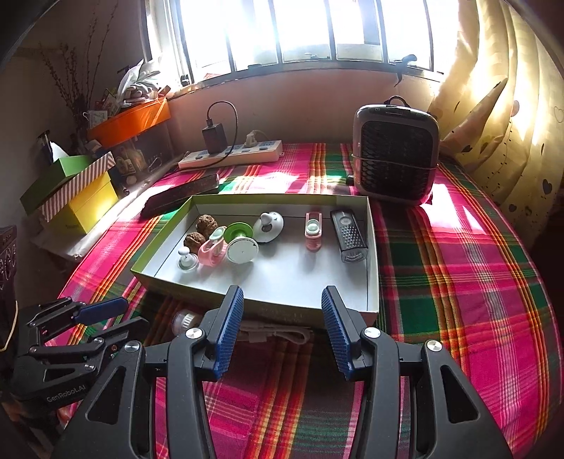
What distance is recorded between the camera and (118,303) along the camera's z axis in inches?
6.13

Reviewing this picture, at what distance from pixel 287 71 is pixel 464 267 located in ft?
1.85

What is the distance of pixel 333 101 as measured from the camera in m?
0.46

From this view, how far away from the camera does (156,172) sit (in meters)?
0.54

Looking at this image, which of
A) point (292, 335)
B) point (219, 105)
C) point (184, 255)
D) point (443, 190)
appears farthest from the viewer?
point (219, 105)

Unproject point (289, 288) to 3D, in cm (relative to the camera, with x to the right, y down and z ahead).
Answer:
(0.9, 4.8, 19.9)

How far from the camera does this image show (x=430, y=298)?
0.533 ft

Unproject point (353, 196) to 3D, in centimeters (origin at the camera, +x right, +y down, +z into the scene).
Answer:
(8.3, -4.6, 23.6)

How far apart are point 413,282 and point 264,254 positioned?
0.524ft

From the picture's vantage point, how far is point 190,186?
0.38 metres

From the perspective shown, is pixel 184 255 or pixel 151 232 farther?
pixel 151 232

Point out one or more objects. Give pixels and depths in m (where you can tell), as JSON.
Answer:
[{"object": "black grater", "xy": [349, 236], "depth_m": 0.206}, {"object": "shallow green-edged box", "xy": [372, 247], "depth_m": 0.188}, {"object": "cable", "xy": [258, 337]}, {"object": "small heater", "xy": [396, 155], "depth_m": 0.226}]

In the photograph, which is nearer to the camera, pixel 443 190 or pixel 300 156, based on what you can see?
pixel 443 190

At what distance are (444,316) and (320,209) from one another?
0.603 ft

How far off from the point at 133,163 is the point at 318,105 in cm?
53.7

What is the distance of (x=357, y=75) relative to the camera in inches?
15.98

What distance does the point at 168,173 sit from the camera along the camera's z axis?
51.0cm

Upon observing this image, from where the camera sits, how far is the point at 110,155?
14.46 inches
